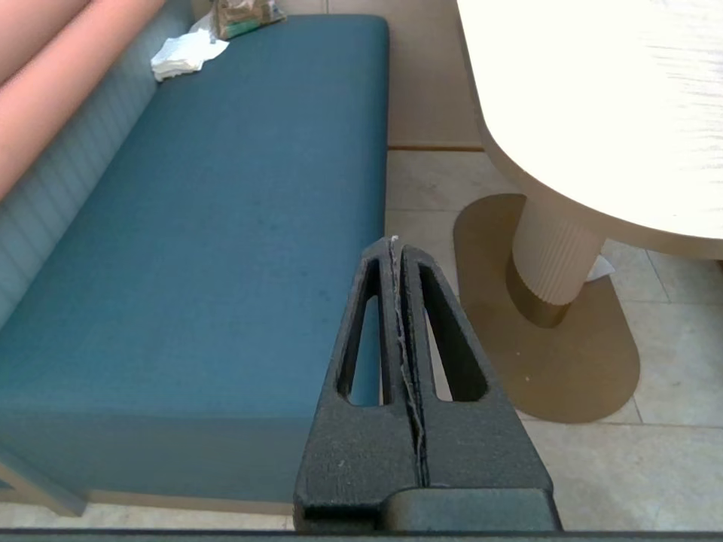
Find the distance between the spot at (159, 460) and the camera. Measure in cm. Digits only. 65.2
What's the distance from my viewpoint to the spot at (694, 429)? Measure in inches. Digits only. 40.4
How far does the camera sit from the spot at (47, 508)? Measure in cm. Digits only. 78.5
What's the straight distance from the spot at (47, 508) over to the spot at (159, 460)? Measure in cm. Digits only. 31.0
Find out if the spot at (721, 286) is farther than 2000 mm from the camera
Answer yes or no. no
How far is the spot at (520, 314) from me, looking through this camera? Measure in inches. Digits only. 46.5
